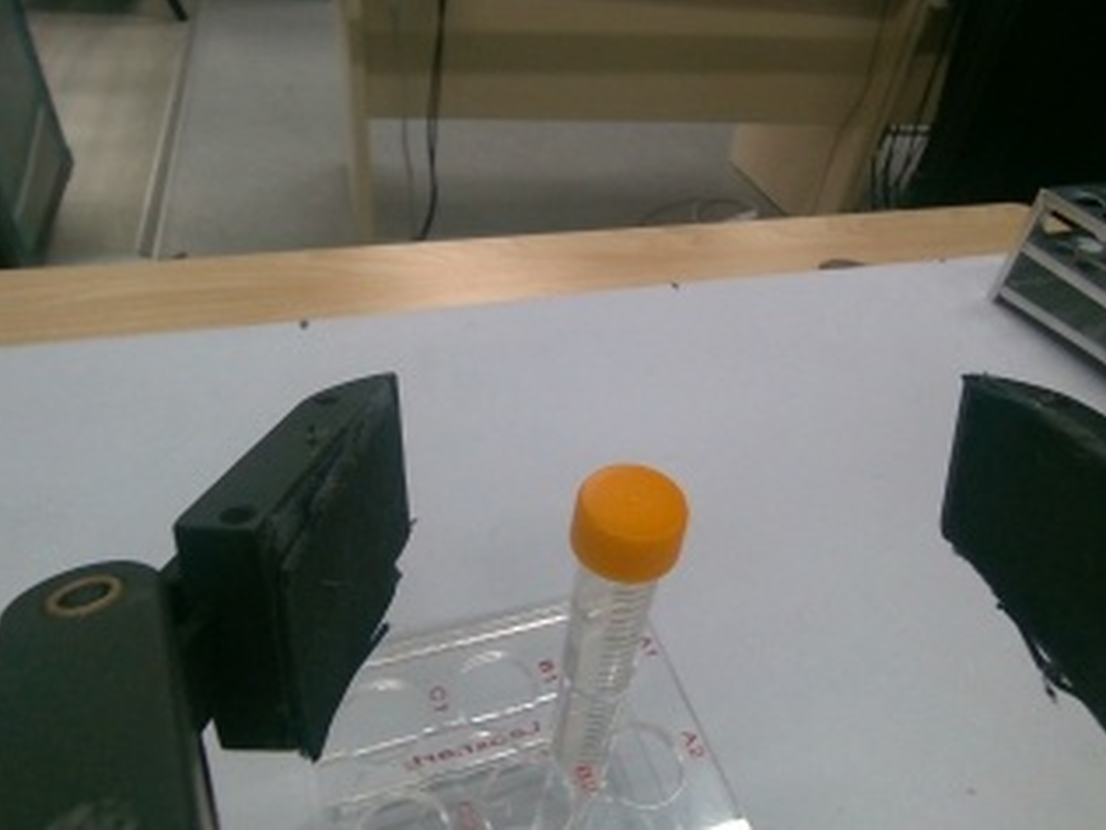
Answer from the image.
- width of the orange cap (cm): 1.9
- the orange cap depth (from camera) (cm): 13.7
